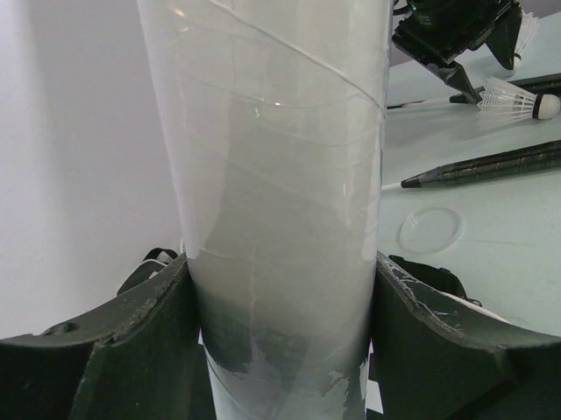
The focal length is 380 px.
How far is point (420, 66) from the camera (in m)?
0.669
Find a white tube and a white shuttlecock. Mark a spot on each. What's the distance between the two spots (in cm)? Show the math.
White tube: at (270, 66), depth: about 7.5 cm
White shuttlecock: at (510, 105), depth: about 43.6 cm
Gap in the image plane: about 27.3 cm
Depth gap = 43.6 - 7.5 = 36.1 cm
Distance = sqrt(gap in the image plane^2 + depth gap^2) = sqrt(27.3^2 + 36.1^2) = 45.3 cm
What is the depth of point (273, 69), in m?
0.076
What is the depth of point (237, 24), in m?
0.072
